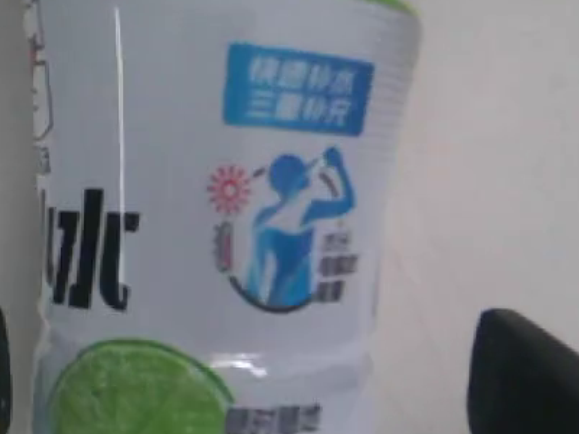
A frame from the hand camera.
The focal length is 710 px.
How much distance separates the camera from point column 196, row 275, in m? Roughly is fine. About 0.10 meters.
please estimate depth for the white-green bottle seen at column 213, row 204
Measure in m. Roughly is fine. About 0.10 meters.
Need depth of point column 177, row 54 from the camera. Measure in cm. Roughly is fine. About 10 centimeters.
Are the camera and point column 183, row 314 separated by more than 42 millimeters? Yes.
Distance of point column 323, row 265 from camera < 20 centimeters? Yes.
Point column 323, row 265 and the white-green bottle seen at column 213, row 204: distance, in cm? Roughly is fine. About 2 centimeters.
